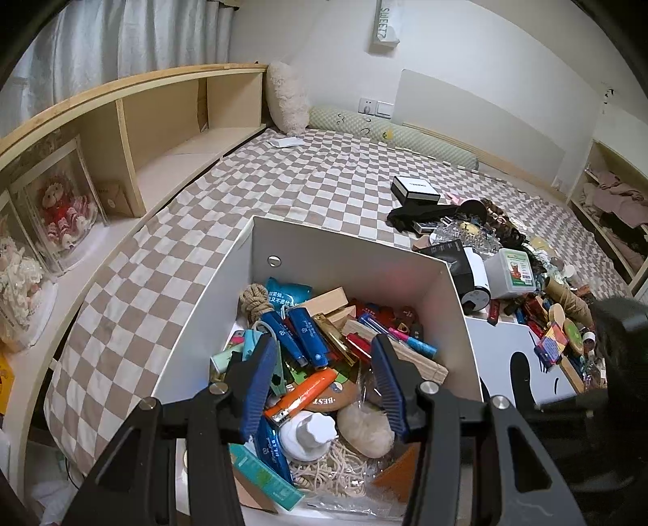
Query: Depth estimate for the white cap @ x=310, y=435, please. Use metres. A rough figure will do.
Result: Estimated at 0.17 m.
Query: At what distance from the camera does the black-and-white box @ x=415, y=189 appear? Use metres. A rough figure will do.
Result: I'd say 0.62 m.
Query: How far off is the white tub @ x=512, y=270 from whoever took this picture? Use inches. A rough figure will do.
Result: Depth: 15 in.
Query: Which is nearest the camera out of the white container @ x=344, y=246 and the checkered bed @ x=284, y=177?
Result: The white container sits closer.
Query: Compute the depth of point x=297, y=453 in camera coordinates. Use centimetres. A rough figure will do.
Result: Close to 17 cm.
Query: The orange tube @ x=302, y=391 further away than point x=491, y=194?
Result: nope
